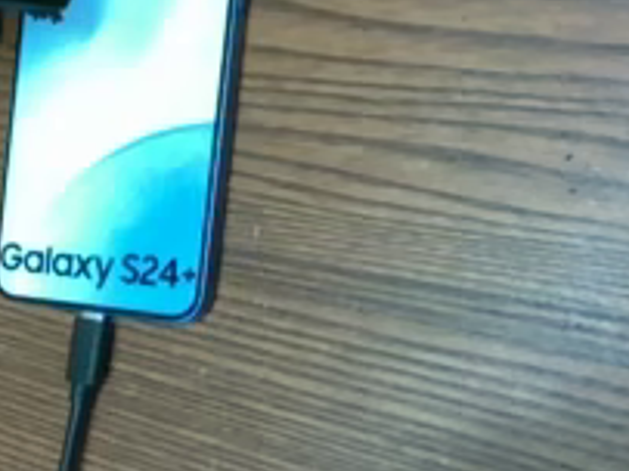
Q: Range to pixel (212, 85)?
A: Approx. 29.2 centimeters
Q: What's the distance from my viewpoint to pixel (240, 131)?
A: Approx. 29.7 centimeters
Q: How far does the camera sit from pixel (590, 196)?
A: Approx. 26.6 centimeters
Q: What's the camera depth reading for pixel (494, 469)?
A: Approx. 26.6 centimeters
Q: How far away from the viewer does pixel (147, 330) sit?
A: Approx. 30.1 centimeters
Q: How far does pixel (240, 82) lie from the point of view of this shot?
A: Approx. 29.8 centimeters
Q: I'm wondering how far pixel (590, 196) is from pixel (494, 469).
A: Approx. 7.0 centimeters
